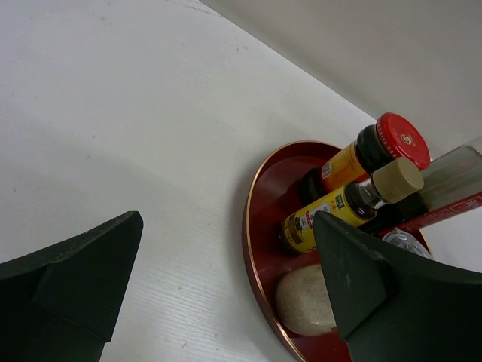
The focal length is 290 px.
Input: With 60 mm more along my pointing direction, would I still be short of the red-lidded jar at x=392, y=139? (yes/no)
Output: yes
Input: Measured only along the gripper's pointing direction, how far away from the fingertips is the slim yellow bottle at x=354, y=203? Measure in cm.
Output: 6.1 cm
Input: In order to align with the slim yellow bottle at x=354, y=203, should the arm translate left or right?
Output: right
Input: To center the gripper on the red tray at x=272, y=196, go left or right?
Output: right
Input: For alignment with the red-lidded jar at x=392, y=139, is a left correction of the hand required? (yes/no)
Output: no
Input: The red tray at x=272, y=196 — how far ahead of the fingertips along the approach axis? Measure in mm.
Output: 130 mm
